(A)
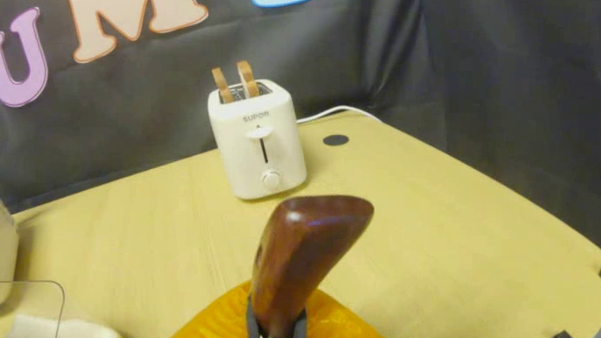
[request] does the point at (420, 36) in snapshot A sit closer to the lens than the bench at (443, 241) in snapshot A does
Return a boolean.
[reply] false
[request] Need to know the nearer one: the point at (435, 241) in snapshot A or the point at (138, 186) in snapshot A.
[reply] the point at (435, 241) in snapshot A
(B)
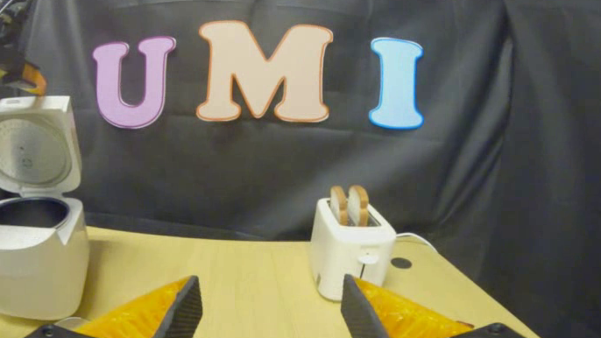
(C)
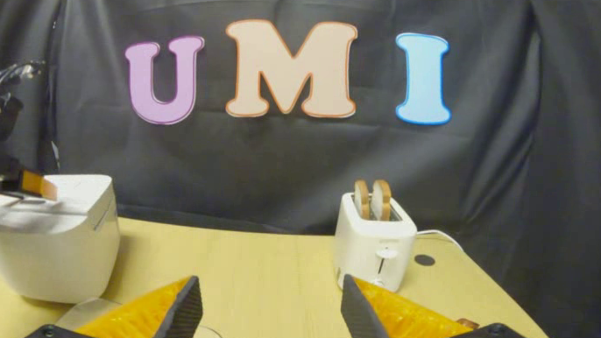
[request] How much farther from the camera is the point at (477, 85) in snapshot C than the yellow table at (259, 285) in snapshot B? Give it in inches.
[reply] 8 inches
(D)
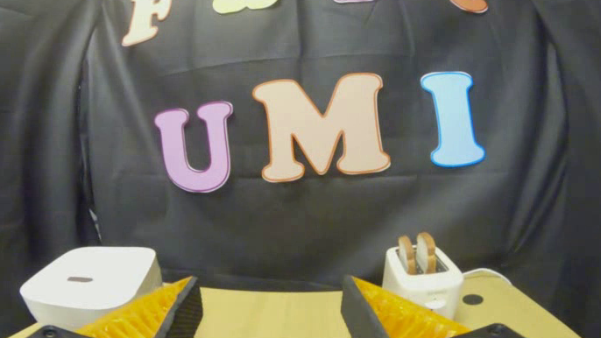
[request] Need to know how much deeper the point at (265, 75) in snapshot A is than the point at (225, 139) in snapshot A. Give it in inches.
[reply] 12 inches
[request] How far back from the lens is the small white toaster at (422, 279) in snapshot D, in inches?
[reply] 16 inches
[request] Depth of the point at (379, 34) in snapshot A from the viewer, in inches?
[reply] 27 inches
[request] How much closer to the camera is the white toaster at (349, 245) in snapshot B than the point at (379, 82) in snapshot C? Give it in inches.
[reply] 11 inches
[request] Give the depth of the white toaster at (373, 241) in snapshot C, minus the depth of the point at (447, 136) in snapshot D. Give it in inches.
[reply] -11 inches
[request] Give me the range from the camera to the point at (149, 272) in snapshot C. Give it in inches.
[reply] 19 inches
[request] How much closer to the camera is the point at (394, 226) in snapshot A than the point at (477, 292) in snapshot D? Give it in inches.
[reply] 8 inches
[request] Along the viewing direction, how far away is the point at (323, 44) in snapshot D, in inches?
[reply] 30 inches
